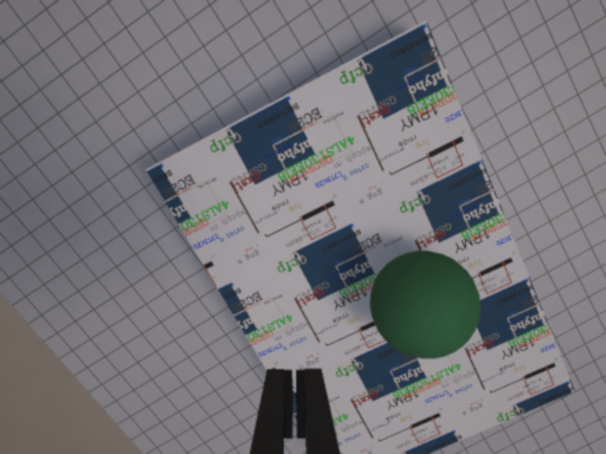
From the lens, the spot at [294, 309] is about 24.4 cm away.
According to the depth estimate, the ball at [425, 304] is 19.2 cm from the camera.
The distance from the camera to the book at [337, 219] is 23.2 cm.
